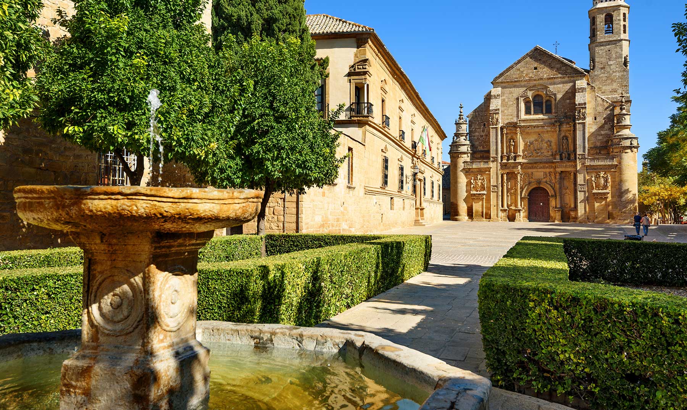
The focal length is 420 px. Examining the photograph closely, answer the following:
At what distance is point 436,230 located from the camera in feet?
90.2

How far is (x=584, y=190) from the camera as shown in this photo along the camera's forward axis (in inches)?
1442

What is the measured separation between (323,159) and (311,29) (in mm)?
12241

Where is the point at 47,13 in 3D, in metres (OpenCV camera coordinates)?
(-7.45, -4.82, 10.57)

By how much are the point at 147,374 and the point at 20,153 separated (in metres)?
9.97

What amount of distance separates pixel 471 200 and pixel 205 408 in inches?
1565

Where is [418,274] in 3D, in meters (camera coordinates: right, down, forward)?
(1.91, 1.77, 10.70)

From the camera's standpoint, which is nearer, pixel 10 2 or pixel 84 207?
pixel 84 207

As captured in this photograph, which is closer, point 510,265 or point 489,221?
point 510,265

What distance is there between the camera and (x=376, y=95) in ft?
73.5

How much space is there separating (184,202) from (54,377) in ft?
6.88

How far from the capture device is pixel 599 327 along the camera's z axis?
3.17m

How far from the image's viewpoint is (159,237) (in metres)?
2.65

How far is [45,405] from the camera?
9.21 ft

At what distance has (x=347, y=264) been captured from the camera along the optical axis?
7.00 m

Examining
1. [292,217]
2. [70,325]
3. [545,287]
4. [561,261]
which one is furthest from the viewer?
[292,217]

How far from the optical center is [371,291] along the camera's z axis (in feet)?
26.2

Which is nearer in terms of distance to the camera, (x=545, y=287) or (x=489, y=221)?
(x=545, y=287)

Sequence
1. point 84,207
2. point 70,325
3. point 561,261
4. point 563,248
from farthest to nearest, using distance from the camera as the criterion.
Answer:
1. point 563,248
2. point 561,261
3. point 70,325
4. point 84,207

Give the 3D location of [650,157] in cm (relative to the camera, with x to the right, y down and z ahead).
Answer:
(3214, -496, 4406)

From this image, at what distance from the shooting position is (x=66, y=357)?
11.9ft

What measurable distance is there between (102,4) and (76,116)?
239 cm

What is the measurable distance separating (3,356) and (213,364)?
1733 mm
